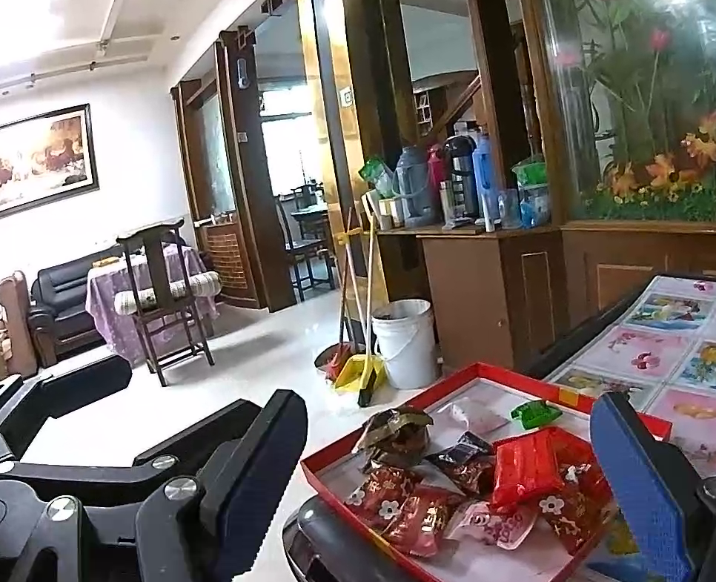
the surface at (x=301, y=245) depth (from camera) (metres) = 4.29
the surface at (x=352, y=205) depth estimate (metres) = 2.46
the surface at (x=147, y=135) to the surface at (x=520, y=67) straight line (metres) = 4.47
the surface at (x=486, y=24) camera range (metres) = 1.59
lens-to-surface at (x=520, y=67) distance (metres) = 1.75
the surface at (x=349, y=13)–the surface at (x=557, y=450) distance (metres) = 2.37
